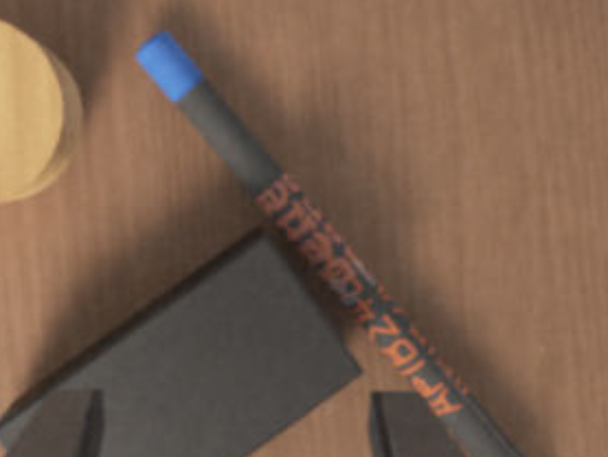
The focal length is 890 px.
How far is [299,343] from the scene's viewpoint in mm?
189

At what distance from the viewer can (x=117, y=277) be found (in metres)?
0.210

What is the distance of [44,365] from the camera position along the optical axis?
0.209 m

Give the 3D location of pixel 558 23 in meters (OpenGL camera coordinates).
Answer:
(0.061, 0.050, -0.216)

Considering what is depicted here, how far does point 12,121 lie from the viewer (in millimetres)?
177

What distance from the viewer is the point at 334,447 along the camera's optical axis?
218 mm

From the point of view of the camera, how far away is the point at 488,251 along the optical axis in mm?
218

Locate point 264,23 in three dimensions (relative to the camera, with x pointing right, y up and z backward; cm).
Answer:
(-0.9, 4.9, -20.9)

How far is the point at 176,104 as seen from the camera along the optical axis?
0.202 metres

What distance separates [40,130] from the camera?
177 millimetres

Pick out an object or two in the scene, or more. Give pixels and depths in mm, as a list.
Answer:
- pen (343, 271): 205 mm
- block (196, 387): 188 mm
